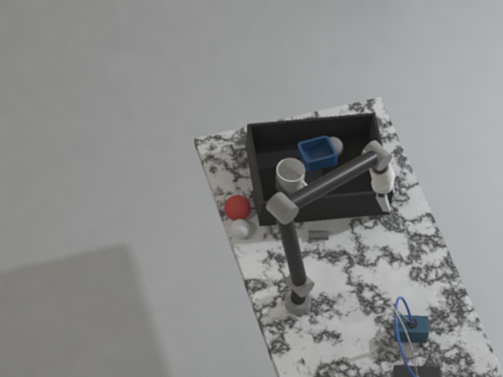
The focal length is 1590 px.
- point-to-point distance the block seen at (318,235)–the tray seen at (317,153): 0.3 m
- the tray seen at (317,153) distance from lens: 4.9 m
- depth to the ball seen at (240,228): 4.7 m
